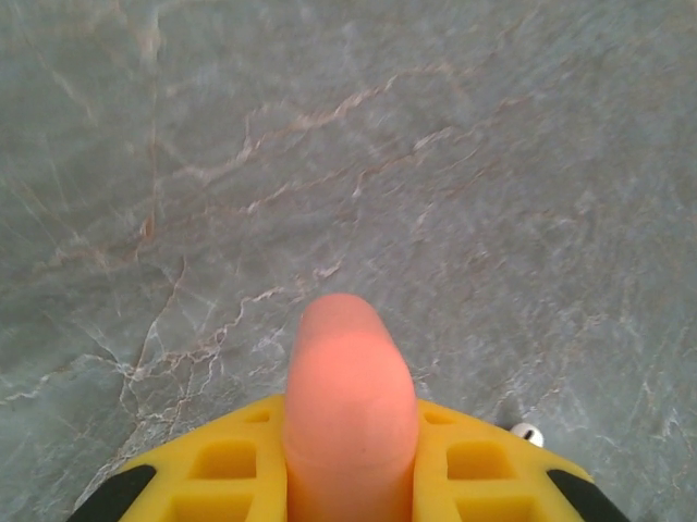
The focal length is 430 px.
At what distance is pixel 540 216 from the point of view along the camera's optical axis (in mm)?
267

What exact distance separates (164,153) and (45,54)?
54mm

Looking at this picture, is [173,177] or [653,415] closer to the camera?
[173,177]

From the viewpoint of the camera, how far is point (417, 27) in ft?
0.841

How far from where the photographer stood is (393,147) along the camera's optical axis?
0.226 meters

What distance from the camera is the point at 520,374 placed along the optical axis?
0.752 feet

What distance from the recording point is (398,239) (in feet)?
0.698

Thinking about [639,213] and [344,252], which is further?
[639,213]

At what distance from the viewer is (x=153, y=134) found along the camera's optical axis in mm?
170

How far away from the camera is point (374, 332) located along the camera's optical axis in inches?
2.99

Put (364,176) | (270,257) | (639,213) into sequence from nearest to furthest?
1. (270,257)
2. (364,176)
3. (639,213)

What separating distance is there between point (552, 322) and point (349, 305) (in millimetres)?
202

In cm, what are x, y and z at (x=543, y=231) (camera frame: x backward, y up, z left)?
(-26.6, 1.9, -12.5)

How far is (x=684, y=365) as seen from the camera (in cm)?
30.1

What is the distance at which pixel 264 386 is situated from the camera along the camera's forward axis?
167mm

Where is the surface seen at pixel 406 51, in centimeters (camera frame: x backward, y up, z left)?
(-24.8, 12.2, -3.7)

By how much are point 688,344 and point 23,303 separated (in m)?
0.398

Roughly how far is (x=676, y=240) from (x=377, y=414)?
0.381m

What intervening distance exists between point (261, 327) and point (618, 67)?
14.78 inches

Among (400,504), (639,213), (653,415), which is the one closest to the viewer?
(400,504)

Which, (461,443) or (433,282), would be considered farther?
(433,282)

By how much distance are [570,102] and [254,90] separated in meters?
0.242

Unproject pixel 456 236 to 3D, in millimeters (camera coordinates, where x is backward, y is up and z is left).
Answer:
(-231, 14, -61)
